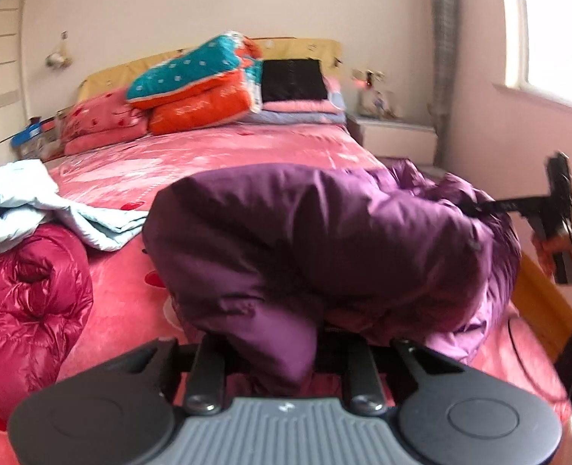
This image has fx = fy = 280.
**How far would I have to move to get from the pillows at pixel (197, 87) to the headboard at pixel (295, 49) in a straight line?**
around 76.4 cm

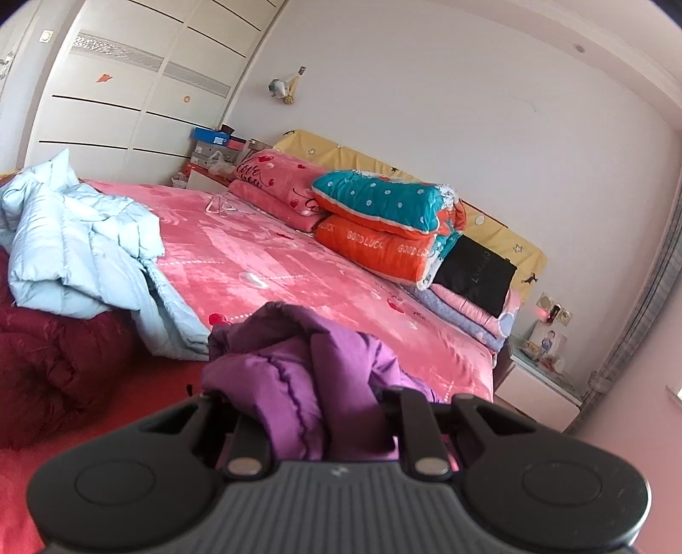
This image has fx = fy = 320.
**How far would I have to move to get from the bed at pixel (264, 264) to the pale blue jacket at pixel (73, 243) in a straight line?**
around 72.8 cm

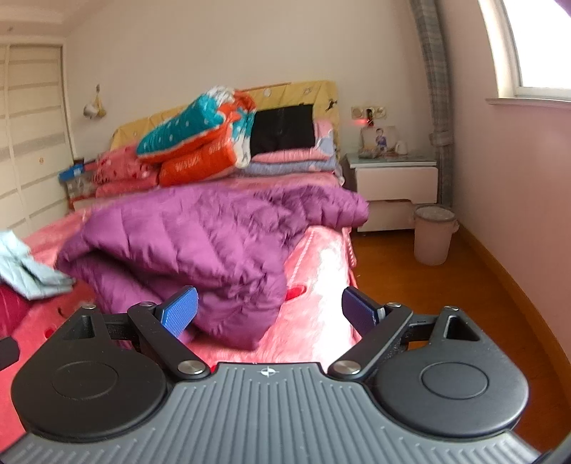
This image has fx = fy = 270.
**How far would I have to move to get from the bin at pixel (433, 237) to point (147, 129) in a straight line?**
around 222.6 cm

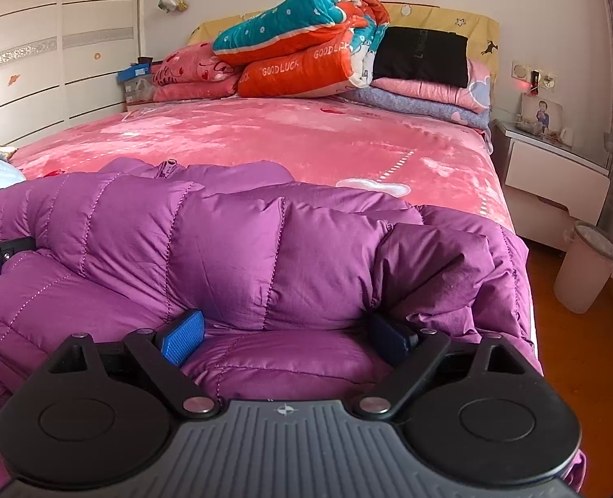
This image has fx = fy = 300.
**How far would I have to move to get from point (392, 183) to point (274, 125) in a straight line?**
around 37.5 cm

